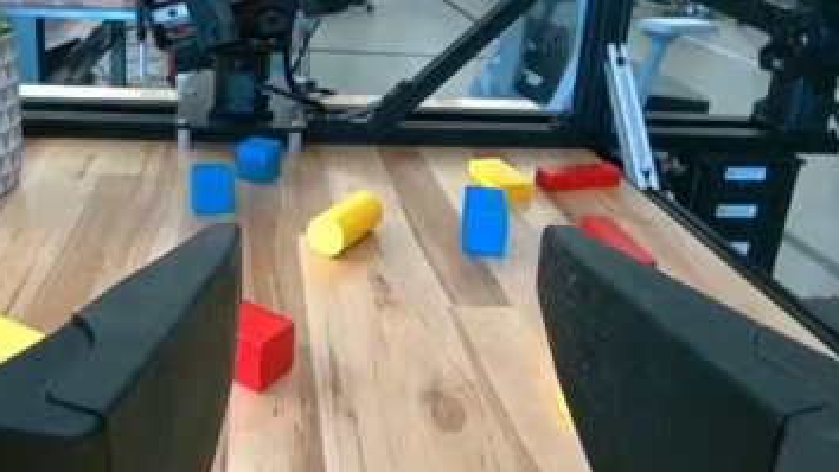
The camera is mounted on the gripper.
The along-axis distance from the fingertips to the red block at pixel (264, 349) works out to 23.5 cm.
With respect to the fingers, the red block at pixel (264, 349) is located on the left.
The tool-frame vertical offset from the gripper line to the red block at pixel (264, 349) comes out to 18.4 cm down.
